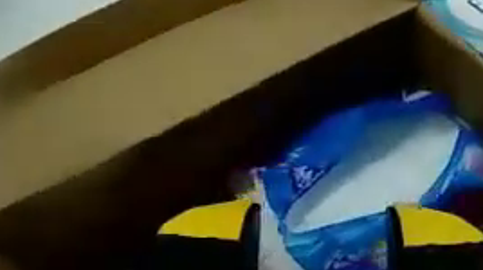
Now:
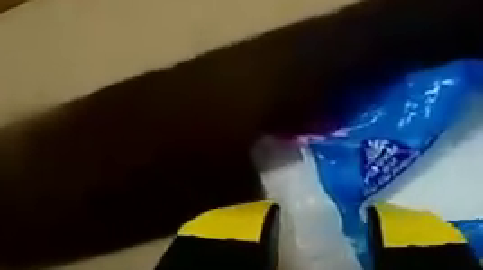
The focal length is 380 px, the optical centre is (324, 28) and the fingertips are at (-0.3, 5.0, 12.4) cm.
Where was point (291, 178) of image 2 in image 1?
[253, 196]
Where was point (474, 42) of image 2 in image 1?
[382, 82]
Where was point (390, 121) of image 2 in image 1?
[313, 151]
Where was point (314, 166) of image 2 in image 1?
[263, 188]
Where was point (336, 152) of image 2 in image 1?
[275, 177]
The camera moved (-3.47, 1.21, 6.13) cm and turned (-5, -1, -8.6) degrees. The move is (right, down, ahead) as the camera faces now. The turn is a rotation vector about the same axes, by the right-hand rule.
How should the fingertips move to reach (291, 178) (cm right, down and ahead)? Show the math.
Match in image 1: (253, 196)
Lens distortion: too large to triangulate
Estimated depth ≈ 13.1 cm
Right of the camera ≈ -1.2 cm
Down from the camera ≈ 5.5 cm
From the fingertips = (right, down, depth) − fingertips = (-1.2, 5.5, 13.1) − (-0.3, 5.0, 12.4) = (-0.9, 0.5, 0.7) cm
Between the fingers? maybe
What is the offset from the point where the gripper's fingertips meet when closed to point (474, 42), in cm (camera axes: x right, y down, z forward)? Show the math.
Match in image 1: (382, 82)
Lens distortion: too large to triangulate
Estimated depth ≈ 16.1 cm
Right of the camera ≈ 6.7 cm
Down from the camera ≈ 0.6 cm
From the fingertips = (right, down, depth) − fingertips = (6.7, 0.6, 16.1) − (-0.3, 5.0, 12.4) = (7.0, -4.4, 3.7) cm
Between the fingers? no
